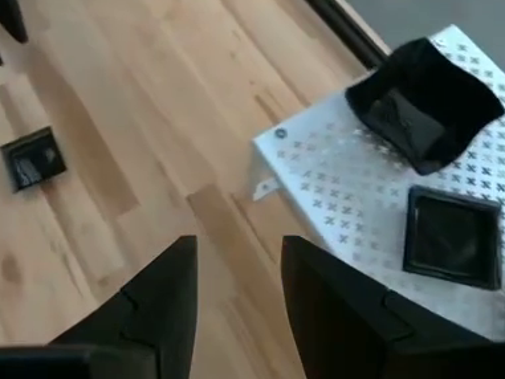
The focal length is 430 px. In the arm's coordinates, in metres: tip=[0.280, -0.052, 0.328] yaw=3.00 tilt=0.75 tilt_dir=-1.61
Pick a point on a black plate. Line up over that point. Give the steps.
Black plate: at (453, 221)
Going straight down, the gripper lands at: (246, 327)
Offset right in the image ≈ 0.150 m
Offset up in the image ≈ 0.064 m
Image right, in the arm's axes = (cos(yaw), sin(yaw)) = (cos(3.00), sin(3.00)) = (-0.990, 0.141)
Image up, in the arm's axes = (-sin(yaw), cos(yaw)) = (-0.141, -0.990)
Move = offset right * image right + offset up * image up = 0.150 * (-0.990, 0.141) + 0.064 * (-0.141, -0.990) = (-0.158, -0.042) m
Goal = tip + move = (0.280, -0.052) + (-0.158, -0.042) = (0.122, -0.094) m
Length of the move = sqrt((-0.158)^2 + (-0.042)^2) = 0.163 m
Lined up before the move (within 0.02 m)? 0.163 >= 0.02, so no
